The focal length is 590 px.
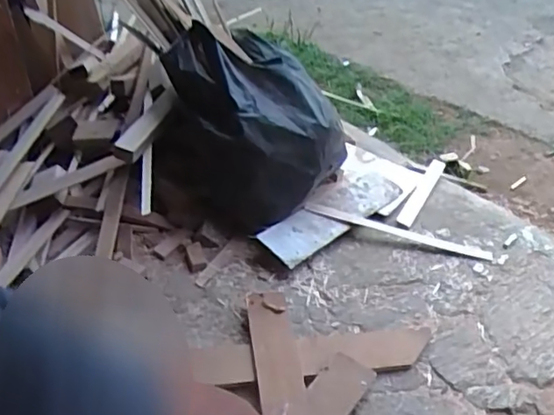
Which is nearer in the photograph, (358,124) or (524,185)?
(524,185)

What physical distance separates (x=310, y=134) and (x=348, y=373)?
0.388m

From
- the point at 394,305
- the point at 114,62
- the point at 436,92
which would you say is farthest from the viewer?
the point at 436,92

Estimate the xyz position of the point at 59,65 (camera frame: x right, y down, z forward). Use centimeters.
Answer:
(-44.5, -29.1, 120.2)

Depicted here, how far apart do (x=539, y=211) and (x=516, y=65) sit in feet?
2.848

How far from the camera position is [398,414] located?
0.777 m

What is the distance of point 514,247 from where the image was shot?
1.047 meters

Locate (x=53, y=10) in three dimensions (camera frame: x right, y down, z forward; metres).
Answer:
(-0.463, -0.408, 1.220)

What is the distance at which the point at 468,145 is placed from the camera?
61.21 inches

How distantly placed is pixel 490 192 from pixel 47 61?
1.035 meters

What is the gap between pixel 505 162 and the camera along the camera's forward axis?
1.491m

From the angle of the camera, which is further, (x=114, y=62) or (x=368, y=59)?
(x=368, y=59)

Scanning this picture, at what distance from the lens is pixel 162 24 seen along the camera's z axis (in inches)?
40.51

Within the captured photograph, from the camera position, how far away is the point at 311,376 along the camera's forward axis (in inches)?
31.34

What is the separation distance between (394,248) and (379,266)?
5.7 cm

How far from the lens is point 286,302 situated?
895mm

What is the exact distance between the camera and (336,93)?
5.699 ft

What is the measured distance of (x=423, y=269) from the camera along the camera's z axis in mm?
995

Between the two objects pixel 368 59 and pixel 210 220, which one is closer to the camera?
pixel 210 220

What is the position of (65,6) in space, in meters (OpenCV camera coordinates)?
(-0.447, -0.425, 1.243)

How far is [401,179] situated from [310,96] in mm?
287

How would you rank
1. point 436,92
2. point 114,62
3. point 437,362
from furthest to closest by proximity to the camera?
point 436,92 > point 114,62 > point 437,362

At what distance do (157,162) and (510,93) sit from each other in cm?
126.4
